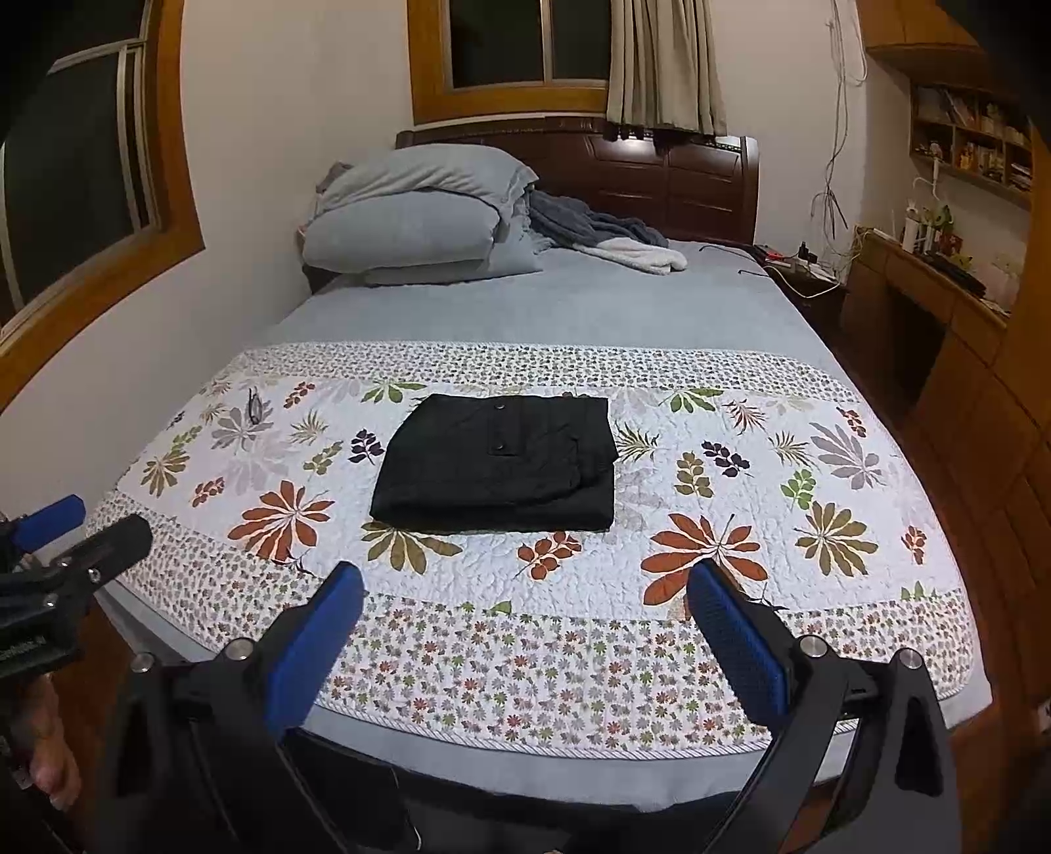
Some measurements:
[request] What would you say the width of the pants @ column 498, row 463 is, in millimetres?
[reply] 331 mm
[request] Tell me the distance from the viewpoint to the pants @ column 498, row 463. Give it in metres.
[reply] 0.553 m
